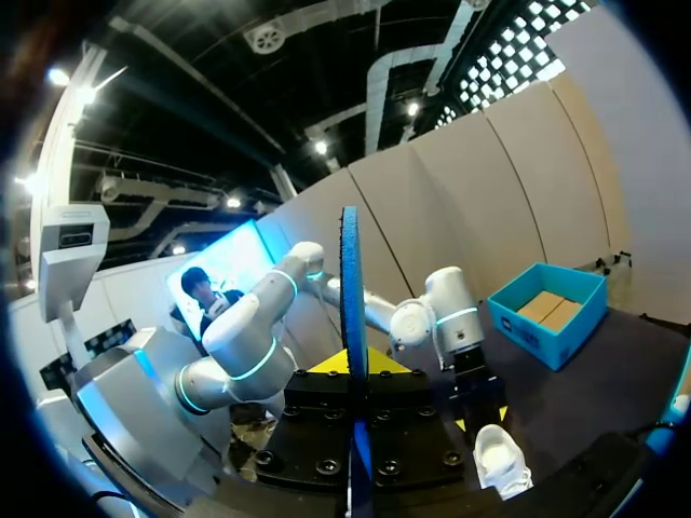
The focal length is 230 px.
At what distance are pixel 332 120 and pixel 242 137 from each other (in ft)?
6.945

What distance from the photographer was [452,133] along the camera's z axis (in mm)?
1705

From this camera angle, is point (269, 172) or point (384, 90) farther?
point (269, 172)

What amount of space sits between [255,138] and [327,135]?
75.35 inches

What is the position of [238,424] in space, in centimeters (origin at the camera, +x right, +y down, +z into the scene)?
(-159.1, 206.7, 208.5)

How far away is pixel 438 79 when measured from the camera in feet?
12.451

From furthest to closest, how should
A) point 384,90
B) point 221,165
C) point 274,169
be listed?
point 274,169
point 221,165
point 384,90

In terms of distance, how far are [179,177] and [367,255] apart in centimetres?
447.2

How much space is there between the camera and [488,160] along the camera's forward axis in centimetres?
167.9

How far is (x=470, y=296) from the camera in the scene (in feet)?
1.518

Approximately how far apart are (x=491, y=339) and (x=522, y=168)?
5.722ft

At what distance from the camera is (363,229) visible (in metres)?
1.930

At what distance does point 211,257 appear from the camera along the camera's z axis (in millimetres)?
1597

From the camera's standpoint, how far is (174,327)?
2.192m

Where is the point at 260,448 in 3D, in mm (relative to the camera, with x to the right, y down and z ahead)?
(-991, 1815, 1537)

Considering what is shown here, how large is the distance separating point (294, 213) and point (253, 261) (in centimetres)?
59.4

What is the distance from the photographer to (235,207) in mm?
5363

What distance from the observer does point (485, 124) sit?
157.8 centimetres

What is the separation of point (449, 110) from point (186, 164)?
5954mm

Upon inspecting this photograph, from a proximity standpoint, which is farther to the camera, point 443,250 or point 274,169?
point 274,169

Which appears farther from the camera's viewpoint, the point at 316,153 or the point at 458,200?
the point at 316,153

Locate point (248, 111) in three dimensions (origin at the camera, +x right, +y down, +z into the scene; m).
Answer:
(-2.086, -2.865, 3.142)

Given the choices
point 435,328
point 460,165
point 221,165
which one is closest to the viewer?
point 435,328
